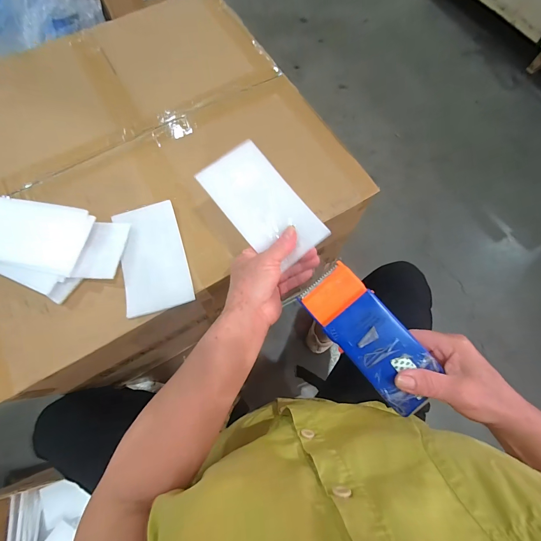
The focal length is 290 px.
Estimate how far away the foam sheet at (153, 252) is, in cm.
36.7
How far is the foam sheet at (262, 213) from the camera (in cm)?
32.7
